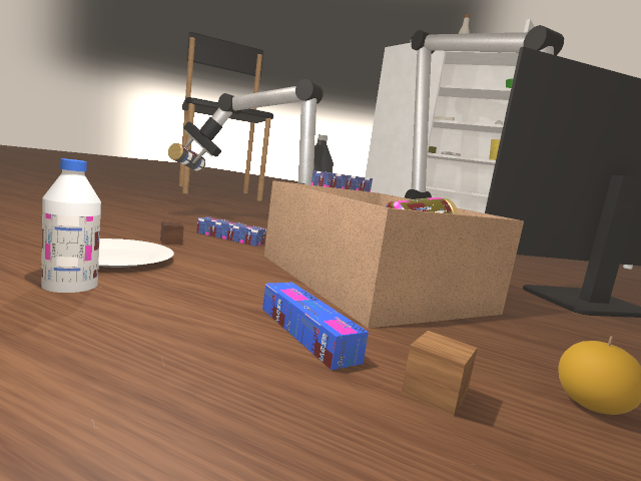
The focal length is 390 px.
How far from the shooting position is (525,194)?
30.46 inches

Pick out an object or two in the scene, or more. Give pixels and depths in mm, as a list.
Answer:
- monitor (573, 174): 793 mm
- can (185, 156): 1202 mm
- box (315, 325): 446 mm

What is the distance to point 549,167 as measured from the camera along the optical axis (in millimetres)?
775

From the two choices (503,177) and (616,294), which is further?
(616,294)

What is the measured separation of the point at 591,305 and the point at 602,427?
20.69 inches

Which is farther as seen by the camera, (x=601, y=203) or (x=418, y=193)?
(x=418, y=193)

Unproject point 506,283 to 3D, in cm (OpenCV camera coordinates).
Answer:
(32.5, 7.5, 68.8)

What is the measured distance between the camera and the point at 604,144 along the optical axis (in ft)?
2.617

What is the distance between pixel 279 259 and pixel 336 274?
21.8 centimetres

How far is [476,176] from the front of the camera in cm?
237.1

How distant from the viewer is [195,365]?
0.393 meters

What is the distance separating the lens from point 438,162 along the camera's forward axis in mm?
2447

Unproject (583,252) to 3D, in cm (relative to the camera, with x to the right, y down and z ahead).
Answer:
(56.3, 2.5, 84.2)

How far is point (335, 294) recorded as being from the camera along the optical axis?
628 mm

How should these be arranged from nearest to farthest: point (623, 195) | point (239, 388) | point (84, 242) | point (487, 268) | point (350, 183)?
point (239, 388), point (84, 242), point (487, 268), point (623, 195), point (350, 183)

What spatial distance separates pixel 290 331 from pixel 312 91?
0.710 m

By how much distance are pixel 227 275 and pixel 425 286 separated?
0.345 m

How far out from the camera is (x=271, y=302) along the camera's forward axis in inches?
21.28
